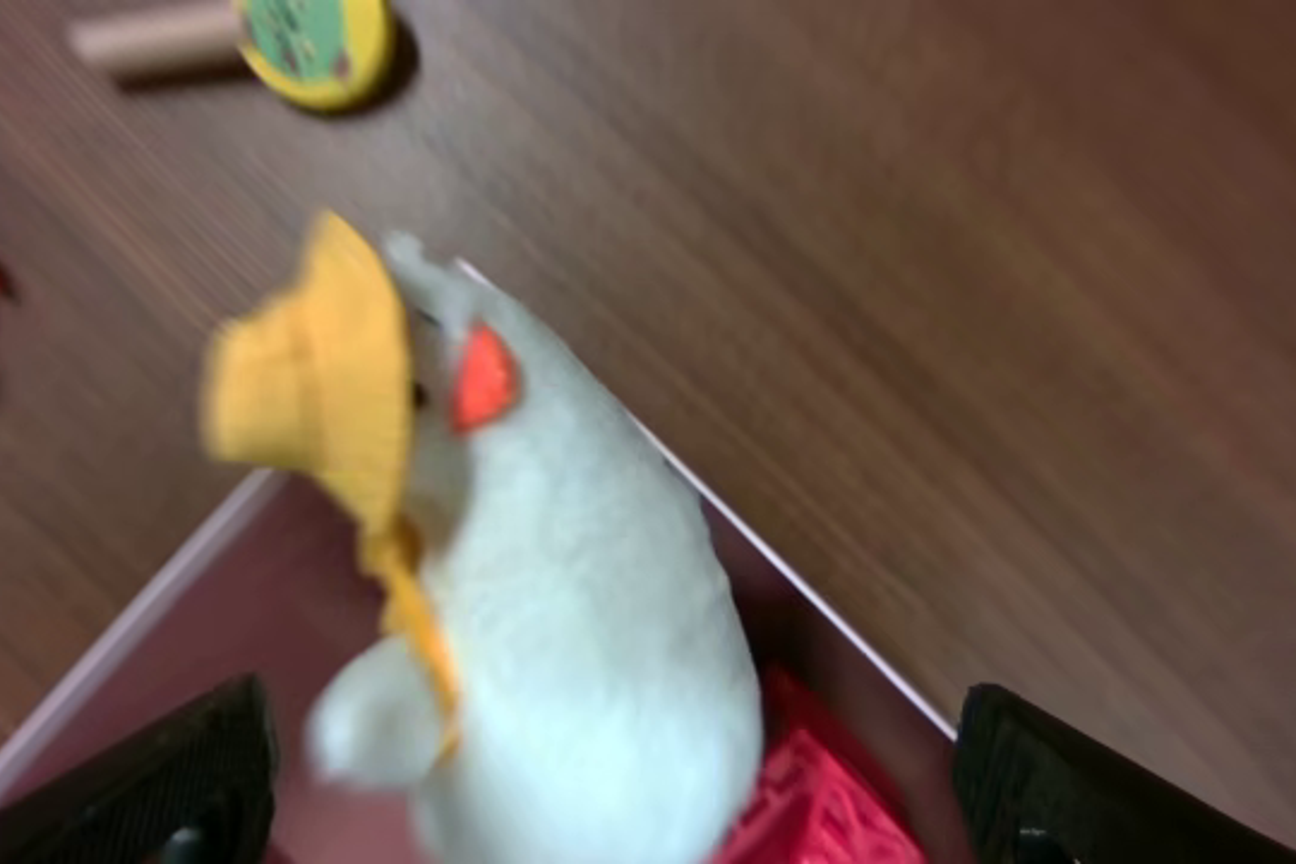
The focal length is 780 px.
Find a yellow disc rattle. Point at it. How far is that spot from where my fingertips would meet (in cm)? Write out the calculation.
Where the fingertips would meet: at (627, 715), depth ~ 9.5 cm
Yellow disc rattle: at (313, 44), depth ~ 24.1 cm
Forward = object depth - fingertip depth = 24.1 - 9.5 = 14.6 cm
Right of the fingertips ~ -9.8 cm
Down from the fingertips ~ -15.5 cm
Straight-line distance = sqrt(forward**2 + right**2 + down**2) = sqrt(14.6**2 + (-9.8)**2 + (-15.5)**2) = 23.4 cm
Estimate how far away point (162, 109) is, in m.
0.26
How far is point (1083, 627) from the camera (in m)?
0.25
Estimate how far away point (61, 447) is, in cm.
26.0
